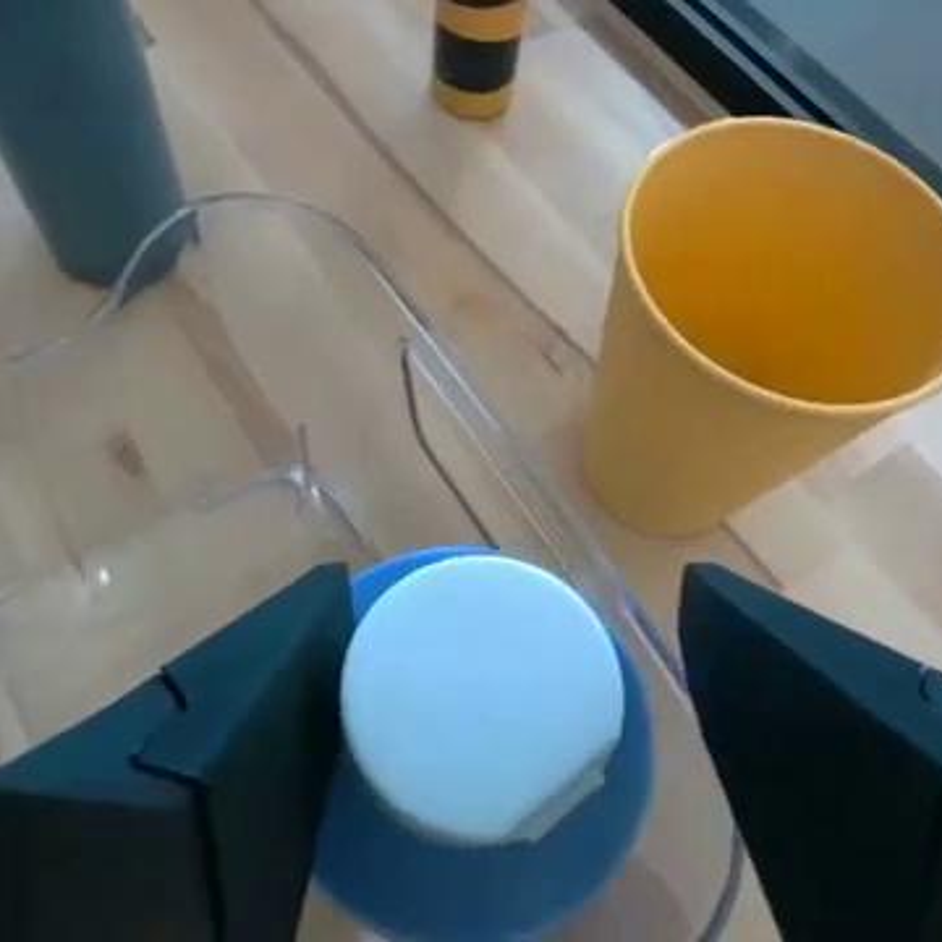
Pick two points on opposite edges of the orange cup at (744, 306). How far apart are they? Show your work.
True span ≈ 7.7 cm
Edge pixels: (652, 153), (832, 451)
Span in pixels = √((832 - 652)² + (451 - 153)²) = 348 px
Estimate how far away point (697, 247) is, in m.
0.226
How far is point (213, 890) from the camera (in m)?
0.060
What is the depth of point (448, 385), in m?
0.284
